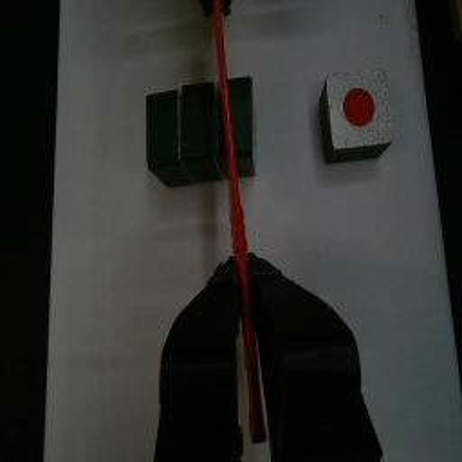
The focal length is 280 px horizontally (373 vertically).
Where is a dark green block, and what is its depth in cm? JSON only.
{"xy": [163, 109], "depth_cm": 16.3}
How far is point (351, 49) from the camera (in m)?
0.193
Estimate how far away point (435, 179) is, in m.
0.177
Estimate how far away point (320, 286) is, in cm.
18.0
